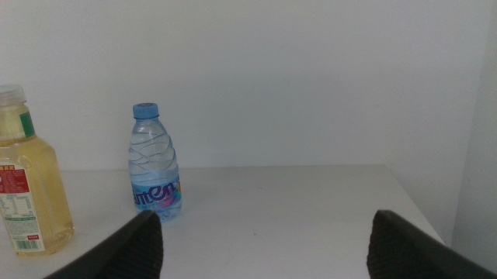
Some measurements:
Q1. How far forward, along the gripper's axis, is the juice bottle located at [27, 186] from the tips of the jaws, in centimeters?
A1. ~24.4 cm

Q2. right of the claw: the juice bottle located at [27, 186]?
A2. No

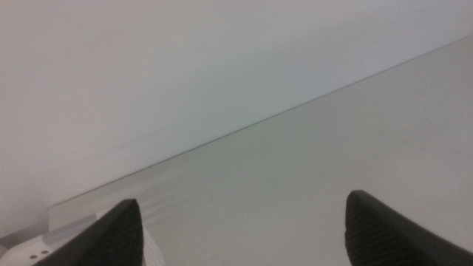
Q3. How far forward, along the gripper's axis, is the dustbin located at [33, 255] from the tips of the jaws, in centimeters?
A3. ~25.3 cm

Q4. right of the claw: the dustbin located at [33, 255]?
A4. No

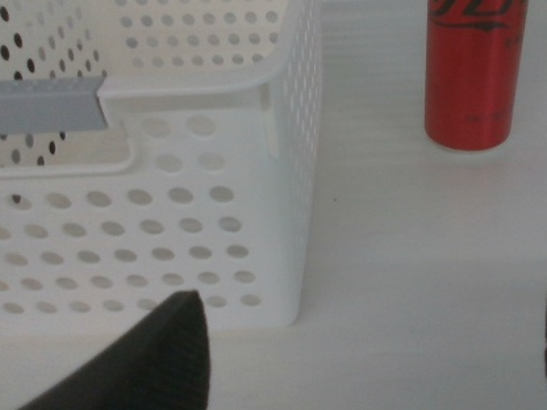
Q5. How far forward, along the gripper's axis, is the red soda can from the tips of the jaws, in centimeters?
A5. ~22.5 cm

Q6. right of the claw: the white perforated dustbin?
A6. No

